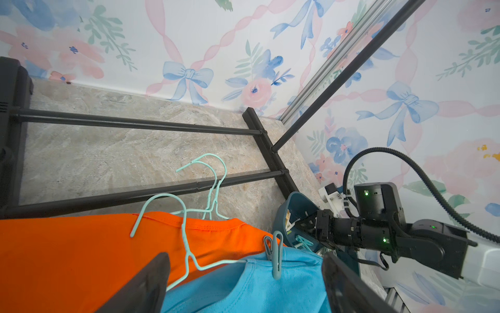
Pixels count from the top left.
Query: If the robot picked up the orange shirt at [70, 260] and carried it to the teal clothespin at [275, 251], would that object end up farther from the camera or closer to it than where it started?
Result: Farther.
Query: If the robot picked up the orange shirt at [70, 260], which horizontal direction would it need to carry it to reach the blue t-shirt at [240, 287]?
Result: Right.
Query: Relative to the orange shirt at [70, 260], tell me if the teal clothespin at [275, 251] is right or left in the image.
Result: Right.
Query: Based on this camera view, which vertical direction (up or down) moves the gripper toward the blue t-shirt at [240, 287]?
Result: Down.
